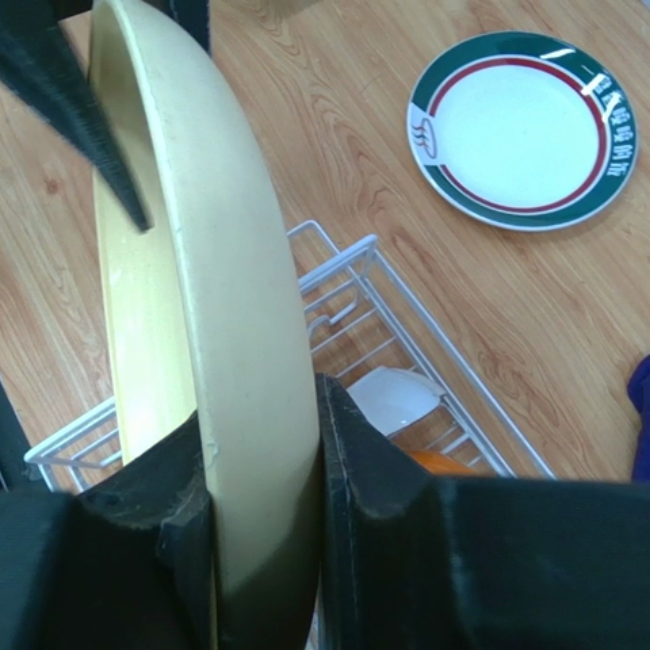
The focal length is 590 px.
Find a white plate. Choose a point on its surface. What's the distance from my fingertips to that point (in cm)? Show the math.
Where the fingertips would meet: pixel (274, 389), depth ≈ 14.9 cm
White plate: pixel (520, 129), depth ≈ 52.4 cm
Forward = object depth − fingertip depth = 52.4 − 14.9 = 37.5 cm
Right of the fingertips ≈ 22.0 cm
Down from the fingertips ≈ -19.0 cm
Straight-line distance = √(forward² + right² + down²) = √(37.5² + 22.0² + (-19.0)²) = 47.4 cm
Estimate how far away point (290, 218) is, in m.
0.522
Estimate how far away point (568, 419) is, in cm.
46.7
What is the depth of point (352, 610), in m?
0.061
